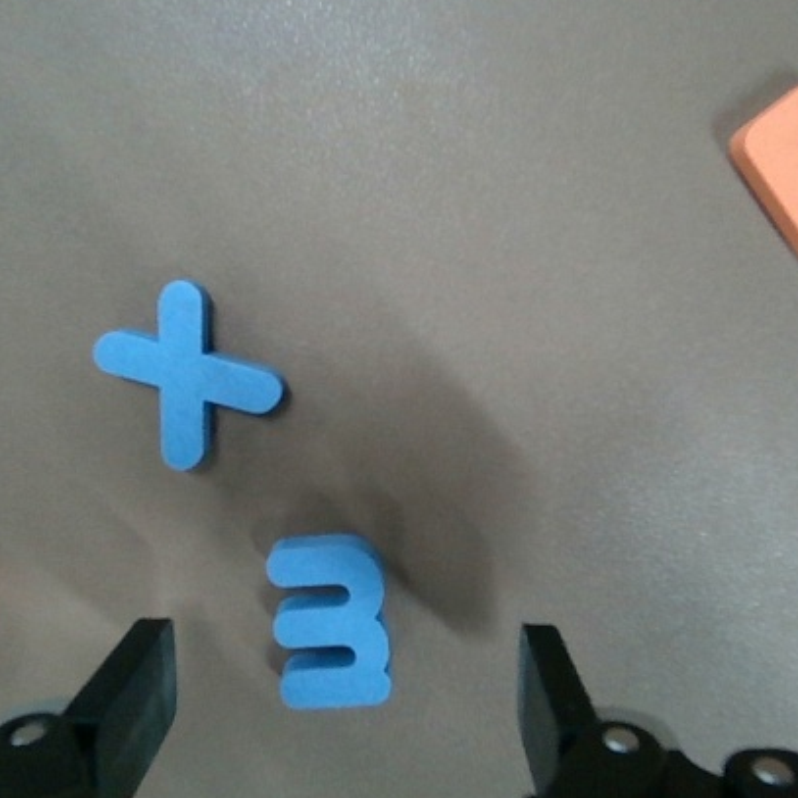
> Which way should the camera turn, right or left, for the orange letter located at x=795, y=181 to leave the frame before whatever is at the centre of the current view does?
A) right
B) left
B
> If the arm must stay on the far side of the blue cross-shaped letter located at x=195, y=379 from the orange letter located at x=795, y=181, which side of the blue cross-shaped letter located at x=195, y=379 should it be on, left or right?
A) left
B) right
A
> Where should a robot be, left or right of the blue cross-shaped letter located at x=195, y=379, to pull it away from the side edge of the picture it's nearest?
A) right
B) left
A
